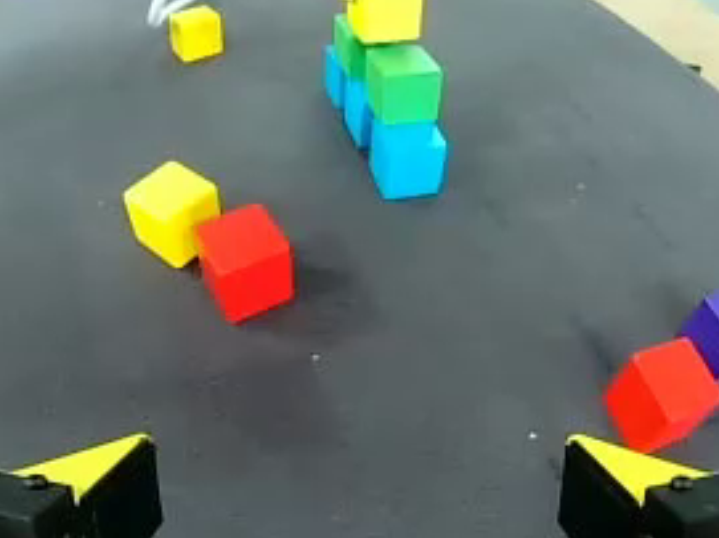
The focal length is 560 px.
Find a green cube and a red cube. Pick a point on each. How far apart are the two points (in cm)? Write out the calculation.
Green cube: at (401, 80), depth ~ 24.9 cm
Red cube: at (242, 247), depth ~ 20.6 cm
Offset in the image plane ~ 9.8 cm
Depth offset = 24.9 - 20.6 = 4.3 cm
Distance = sqrt(offset in the image plane**2 + depth offset**2) = sqrt(9.8**2 + 4.3**2) = 10.7 cm
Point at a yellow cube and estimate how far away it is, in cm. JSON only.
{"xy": [171, 200], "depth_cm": 22.2}
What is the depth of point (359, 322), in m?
0.221
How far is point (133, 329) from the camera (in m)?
0.210
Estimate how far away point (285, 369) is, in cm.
20.3
